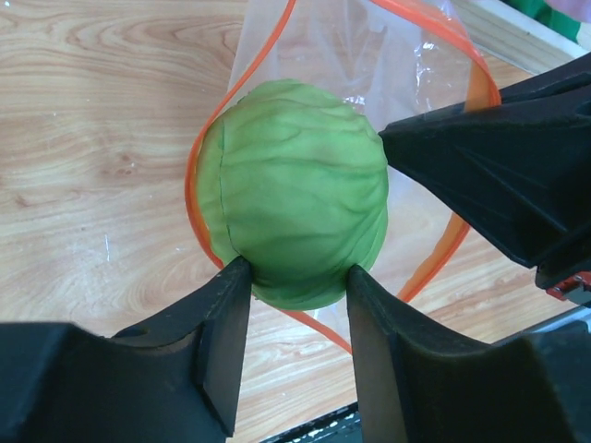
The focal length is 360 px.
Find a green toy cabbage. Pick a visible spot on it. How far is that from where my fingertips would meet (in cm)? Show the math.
Where the fingertips would meet: at (299, 269), depth ≈ 14.9 cm
Green toy cabbage: at (292, 174), depth ≈ 12.2 cm
Forward = object depth - fingertip depth = 12.2 - 14.9 = -2.7 cm
Right of the fingertips ≈ -0.2 cm
Down from the fingertips ≈ -3.5 cm
Total distance = √(forward² + right² + down²) = √((-2.7)² + (-0.2)² + (-3.5)²) = 4.4 cm
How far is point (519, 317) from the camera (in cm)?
47.0
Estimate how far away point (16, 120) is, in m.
0.258
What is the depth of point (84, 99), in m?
0.273
